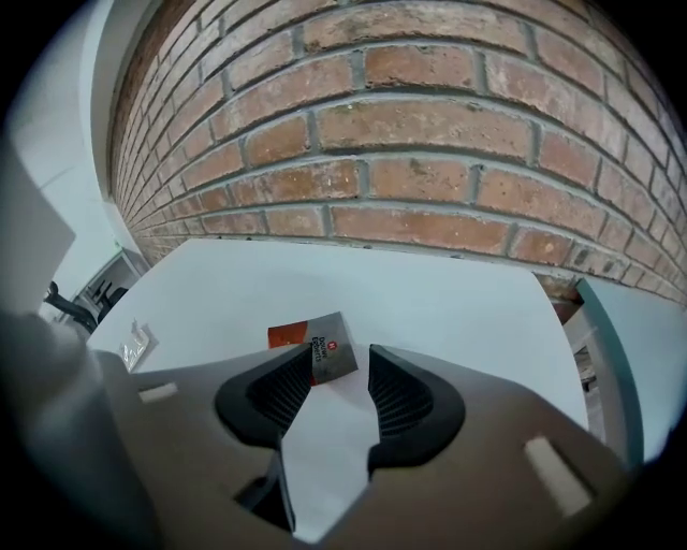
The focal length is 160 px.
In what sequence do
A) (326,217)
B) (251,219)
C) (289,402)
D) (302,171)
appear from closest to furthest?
(289,402) → (302,171) → (326,217) → (251,219)

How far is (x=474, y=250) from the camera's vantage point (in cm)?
16.6

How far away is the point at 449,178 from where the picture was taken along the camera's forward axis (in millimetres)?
133

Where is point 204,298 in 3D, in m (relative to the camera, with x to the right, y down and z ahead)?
(-0.193, 0.038, 0.183)

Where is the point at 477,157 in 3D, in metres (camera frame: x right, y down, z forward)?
(0.129, -0.109, 0.108)

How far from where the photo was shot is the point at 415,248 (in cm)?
19.7

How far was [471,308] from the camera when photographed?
0.431 feet

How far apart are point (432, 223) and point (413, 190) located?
45 millimetres

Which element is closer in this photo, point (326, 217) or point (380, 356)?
point (380, 356)

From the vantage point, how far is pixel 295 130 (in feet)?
0.485

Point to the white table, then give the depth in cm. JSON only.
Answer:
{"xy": [429, 302], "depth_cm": 14.5}

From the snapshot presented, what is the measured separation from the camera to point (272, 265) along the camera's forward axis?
22.1 centimetres

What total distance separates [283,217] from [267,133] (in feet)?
0.400

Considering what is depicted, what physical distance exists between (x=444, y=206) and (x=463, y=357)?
0.148m

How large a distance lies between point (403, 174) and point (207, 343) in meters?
0.270

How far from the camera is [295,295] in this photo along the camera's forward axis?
17.2 cm

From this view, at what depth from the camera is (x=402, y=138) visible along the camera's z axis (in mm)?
125

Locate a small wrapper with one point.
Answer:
(134, 347)

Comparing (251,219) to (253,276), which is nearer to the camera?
(253,276)

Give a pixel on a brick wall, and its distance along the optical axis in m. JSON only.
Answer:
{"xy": [429, 141], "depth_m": 0.118}
